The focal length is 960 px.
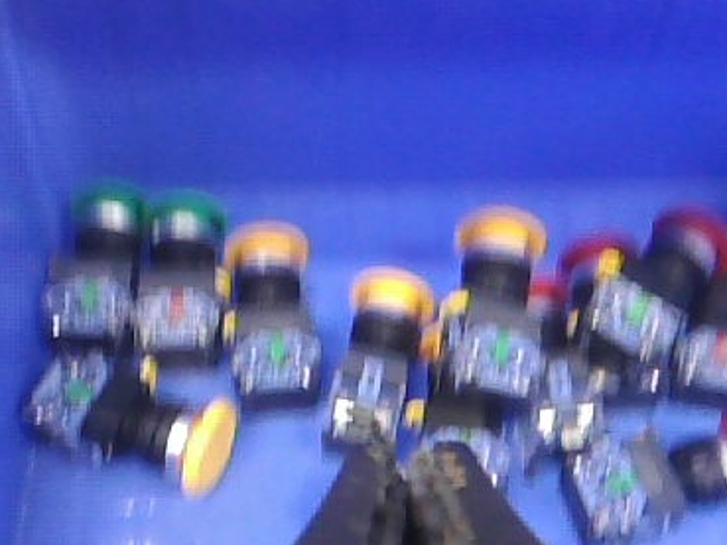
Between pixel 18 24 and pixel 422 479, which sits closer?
pixel 422 479

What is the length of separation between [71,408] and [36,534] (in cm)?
4.9

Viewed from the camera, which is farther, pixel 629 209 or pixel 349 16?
pixel 629 209

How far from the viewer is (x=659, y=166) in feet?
1.573

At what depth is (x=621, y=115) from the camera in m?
0.451

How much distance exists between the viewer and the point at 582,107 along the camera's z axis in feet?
1.463

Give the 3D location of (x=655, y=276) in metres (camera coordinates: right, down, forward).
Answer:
(0.120, 0.002, 0.393)

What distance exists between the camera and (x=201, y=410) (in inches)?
14.85

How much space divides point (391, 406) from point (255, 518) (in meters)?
0.069

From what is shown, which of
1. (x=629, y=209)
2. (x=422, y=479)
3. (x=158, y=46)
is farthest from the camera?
(x=629, y=209)

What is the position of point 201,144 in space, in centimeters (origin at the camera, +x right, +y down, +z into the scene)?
(-7.5, -6.0, 45.5)

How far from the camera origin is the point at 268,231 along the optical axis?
0.430 m

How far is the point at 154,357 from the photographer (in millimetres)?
405

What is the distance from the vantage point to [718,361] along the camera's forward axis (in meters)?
0.402

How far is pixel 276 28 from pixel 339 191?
0.339ft

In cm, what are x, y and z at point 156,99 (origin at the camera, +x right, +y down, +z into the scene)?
(-9.1, -7.6, 43.2)

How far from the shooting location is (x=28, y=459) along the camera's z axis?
15.35 inches

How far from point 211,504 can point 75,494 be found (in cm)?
5.3

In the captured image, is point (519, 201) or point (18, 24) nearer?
point (18, 24)

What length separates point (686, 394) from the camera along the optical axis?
0.407 metres

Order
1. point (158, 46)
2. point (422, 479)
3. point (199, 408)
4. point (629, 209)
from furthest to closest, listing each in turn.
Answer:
point (629, 209) > point (158, 46) > point (199, 408) > point (422, 479)

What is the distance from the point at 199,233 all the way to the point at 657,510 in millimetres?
225

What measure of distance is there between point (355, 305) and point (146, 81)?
0.434ft
